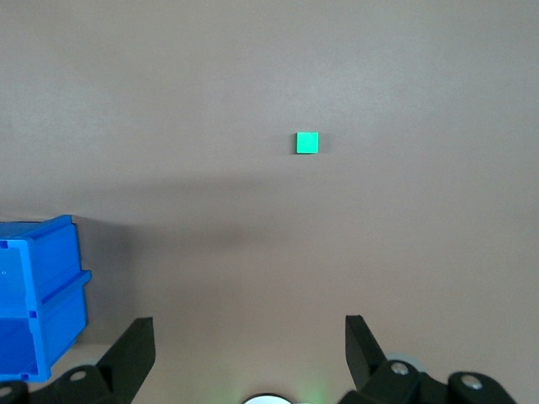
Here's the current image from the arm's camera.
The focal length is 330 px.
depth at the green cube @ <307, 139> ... 22 inches.
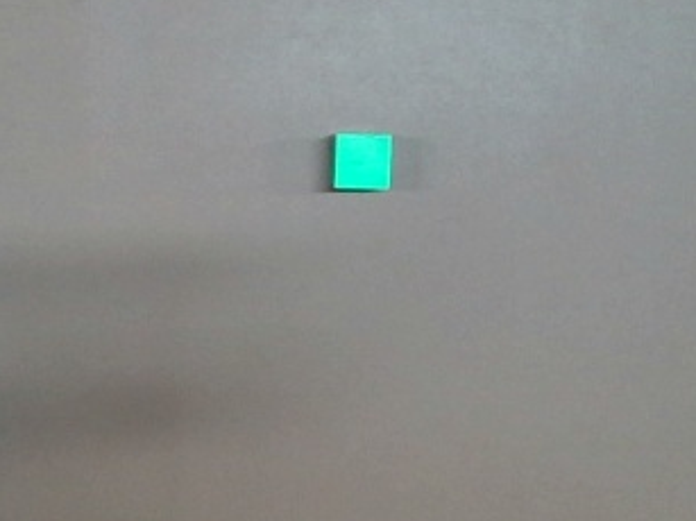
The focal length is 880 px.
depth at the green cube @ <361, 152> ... 22 inches.
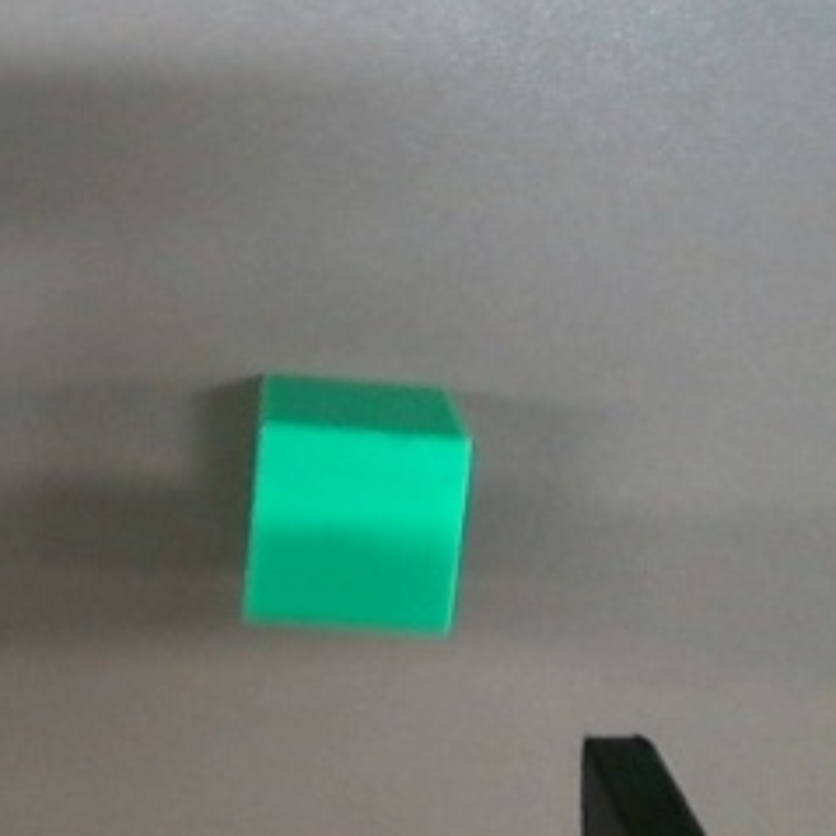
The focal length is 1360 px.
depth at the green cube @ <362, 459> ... 9 inches.
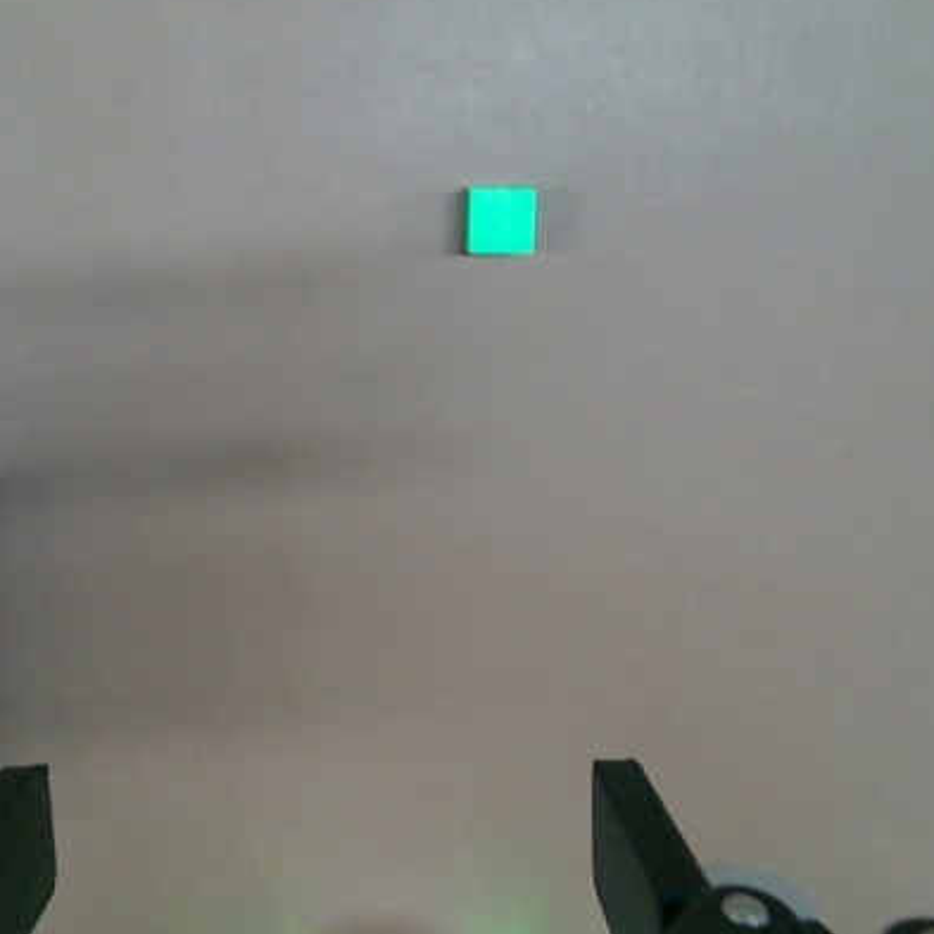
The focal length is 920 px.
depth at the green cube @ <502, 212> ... 20 inches.
